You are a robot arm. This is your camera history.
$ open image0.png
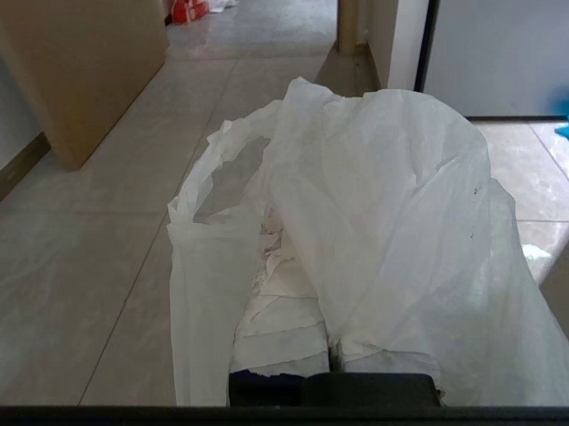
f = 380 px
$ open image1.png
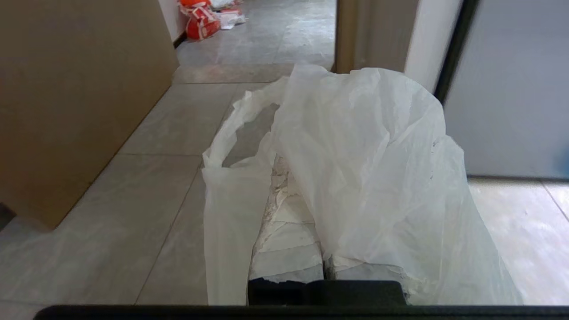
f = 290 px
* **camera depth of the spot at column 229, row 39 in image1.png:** 2.1 m.
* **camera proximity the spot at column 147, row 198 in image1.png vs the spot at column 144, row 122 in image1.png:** The spot at column 147, row 198 in image1.png.
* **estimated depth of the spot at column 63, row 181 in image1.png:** 1.0 m.
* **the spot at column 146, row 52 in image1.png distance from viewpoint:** 1.4 m.
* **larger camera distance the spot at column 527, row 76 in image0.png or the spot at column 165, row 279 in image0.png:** The spot at column 527, row 76 in image0.png.
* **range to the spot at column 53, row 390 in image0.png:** 0.8 m.
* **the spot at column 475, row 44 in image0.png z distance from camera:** 1.2 m.
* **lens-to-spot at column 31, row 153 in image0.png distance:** 1.4 m.
